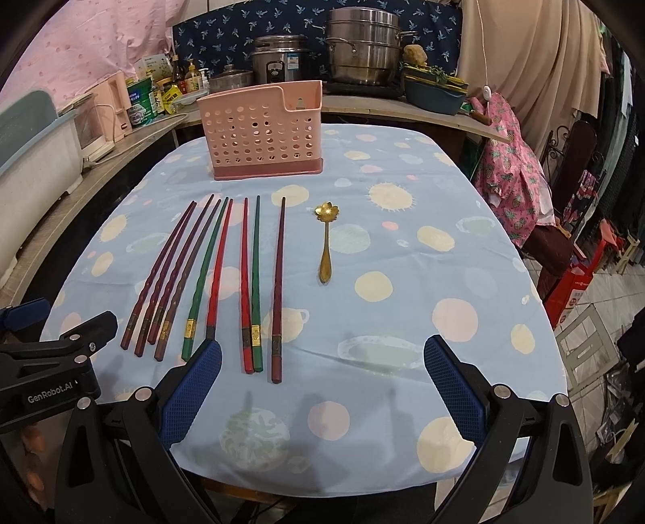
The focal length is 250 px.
what's the gap in depth from point (421, 359) to the pink patterned cloth seen at (508, 161)

about 49.0 cm

what's the gap in depth from point (282, 398) to point (338, 109)

about 43.0 cm

what's the gap in depth from point (275, 460) to point (349, 310)

about 8.1 cm

How far off is point (342, 429) from whoever took this picture?

about 15.1 cm

What is the true 3D distance from point (349, 310) to the pink patterned cloth seen at (508, 161)?

about 91.3 cm

